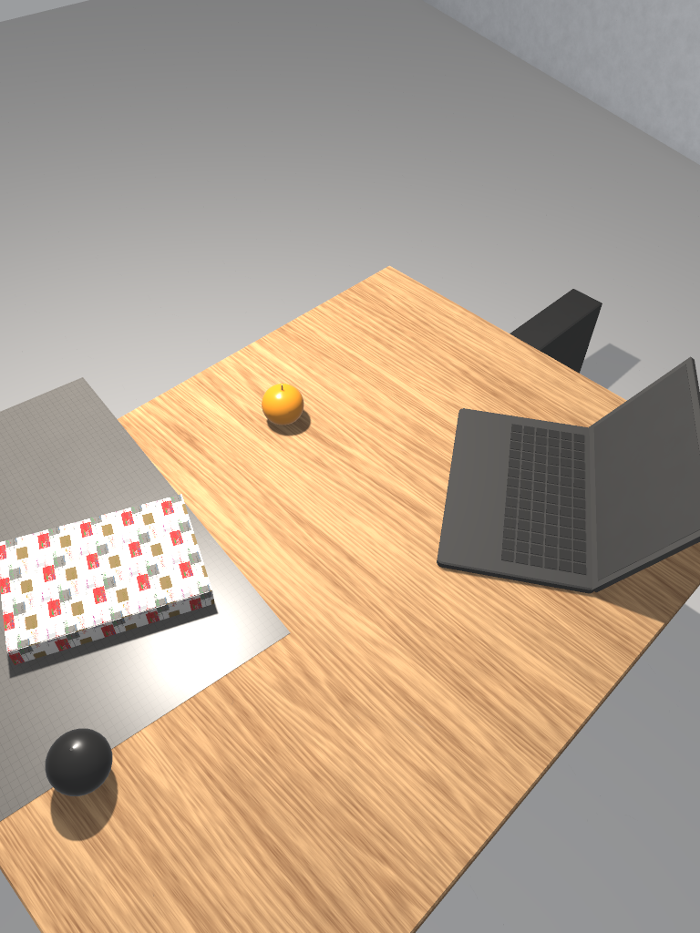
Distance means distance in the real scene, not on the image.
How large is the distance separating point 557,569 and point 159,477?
1.875 feet

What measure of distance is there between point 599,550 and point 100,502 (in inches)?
27.08

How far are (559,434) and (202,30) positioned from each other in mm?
4584

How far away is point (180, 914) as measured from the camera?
0.742m

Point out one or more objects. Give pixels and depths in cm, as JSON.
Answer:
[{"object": "book", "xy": [99, 578], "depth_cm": 96.0}, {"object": "laptop", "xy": [576, 490], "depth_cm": 110.4}]

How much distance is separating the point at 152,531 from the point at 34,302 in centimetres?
214.7

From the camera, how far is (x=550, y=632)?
3.153 ft

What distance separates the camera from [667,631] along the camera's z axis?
1971 mm

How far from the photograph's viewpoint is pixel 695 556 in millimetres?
1047

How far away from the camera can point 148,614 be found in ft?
3.077

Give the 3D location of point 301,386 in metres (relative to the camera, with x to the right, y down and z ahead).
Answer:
(-0.080, -0.131, 1.256)

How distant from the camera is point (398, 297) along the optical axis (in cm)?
142.9

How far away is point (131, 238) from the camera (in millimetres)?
3136

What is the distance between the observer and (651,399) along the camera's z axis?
3.584ft

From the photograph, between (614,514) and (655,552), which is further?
(614,514)

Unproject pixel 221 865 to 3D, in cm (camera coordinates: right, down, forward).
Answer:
(-12.9, 40.1, 77.2)

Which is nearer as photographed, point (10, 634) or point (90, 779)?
point (90, 779)

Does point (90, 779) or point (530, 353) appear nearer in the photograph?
point (90, 779)
